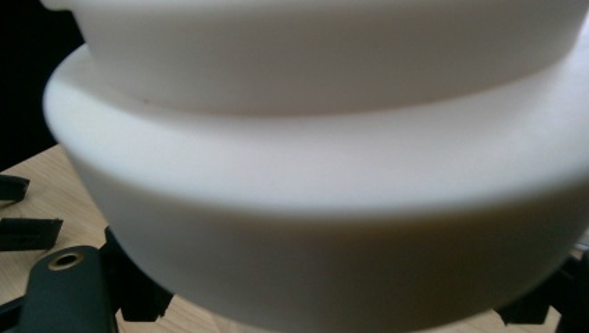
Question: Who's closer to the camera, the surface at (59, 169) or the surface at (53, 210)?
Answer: The surface at (53, 210) is nearer the lens.

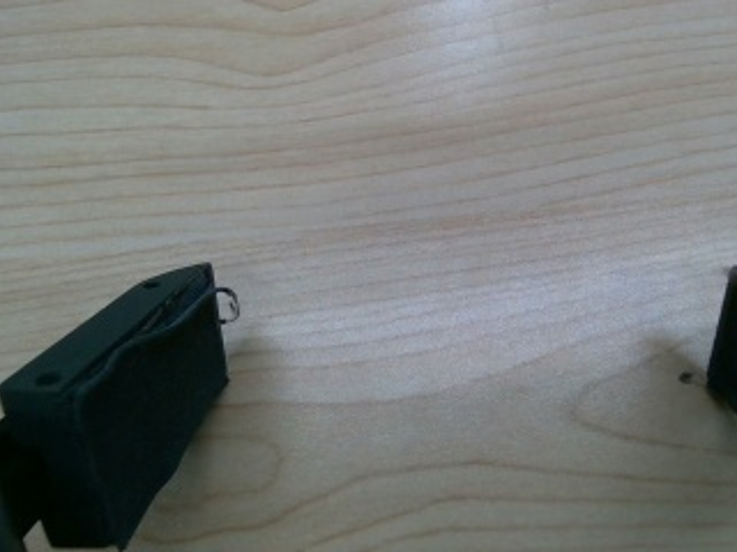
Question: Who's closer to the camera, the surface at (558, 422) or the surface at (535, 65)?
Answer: The surface at (558, 422) is nearer the lens.

